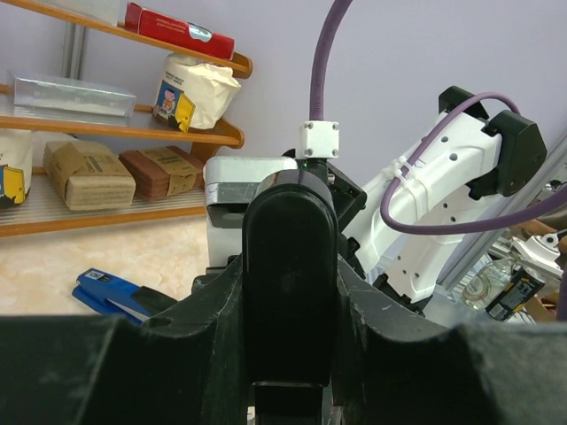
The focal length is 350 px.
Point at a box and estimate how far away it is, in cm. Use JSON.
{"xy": [146, 22], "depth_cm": 52.8}
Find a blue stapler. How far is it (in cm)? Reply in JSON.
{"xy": [109, 294], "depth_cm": 43.8}
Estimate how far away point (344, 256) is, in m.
0.309
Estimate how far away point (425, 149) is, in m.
0.347
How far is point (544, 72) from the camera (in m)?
0.618
